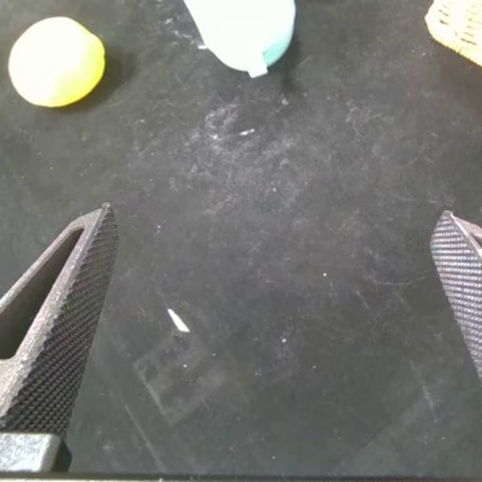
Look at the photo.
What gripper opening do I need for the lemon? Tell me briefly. A grasp on the lemon requires a jaw opening of about 7.9 centimetres.
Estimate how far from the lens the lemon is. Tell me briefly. The estimated depth of the lemon from the camera is 36.1 centimetres.
